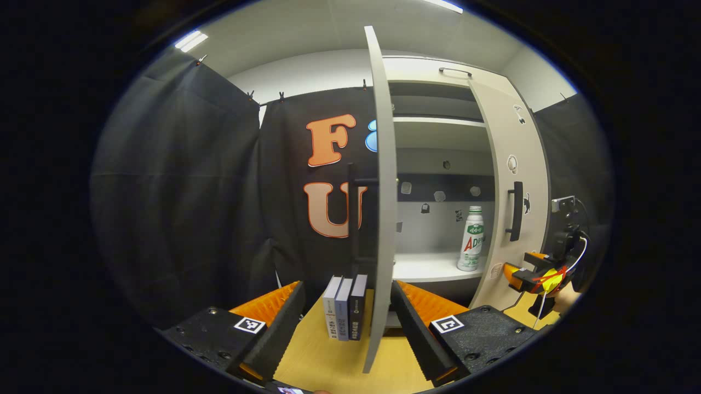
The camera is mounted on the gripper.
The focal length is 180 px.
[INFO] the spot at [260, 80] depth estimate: 884 millimetres
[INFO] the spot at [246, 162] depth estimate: 764 millimetres
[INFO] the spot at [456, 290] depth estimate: 514 millimetres
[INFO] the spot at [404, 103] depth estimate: 528 millimetres
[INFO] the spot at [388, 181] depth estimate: 145 millimetres
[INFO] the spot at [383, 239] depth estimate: 146 millimetres
